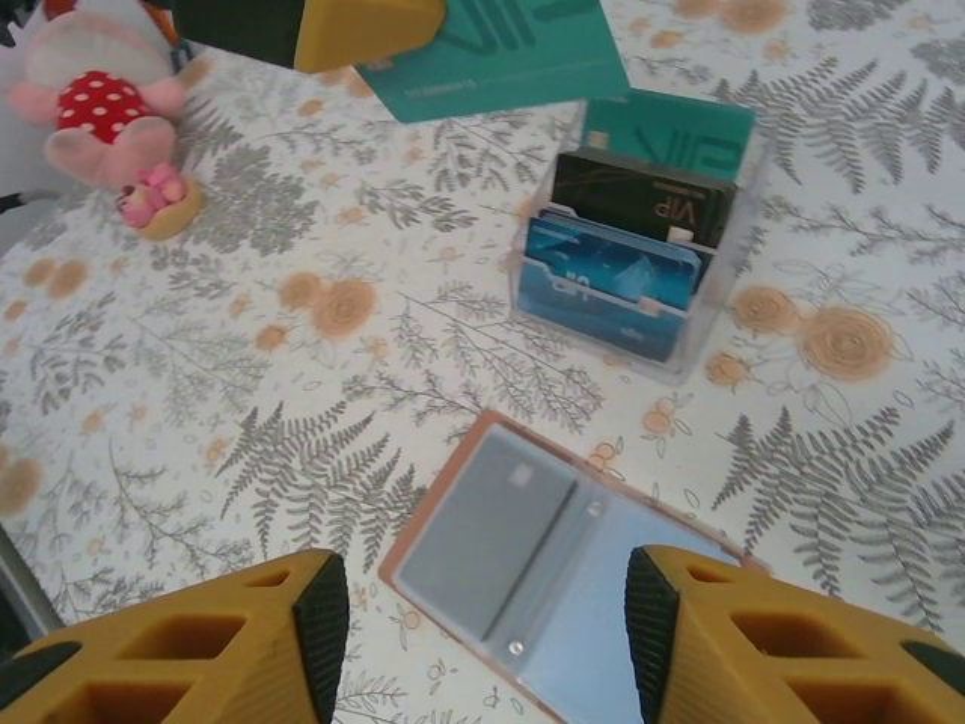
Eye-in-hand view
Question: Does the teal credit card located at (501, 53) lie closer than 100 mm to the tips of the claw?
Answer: no

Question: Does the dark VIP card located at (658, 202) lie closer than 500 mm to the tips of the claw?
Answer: yes

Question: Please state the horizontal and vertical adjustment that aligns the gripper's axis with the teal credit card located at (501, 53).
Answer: 4 mm right, 76 mm up

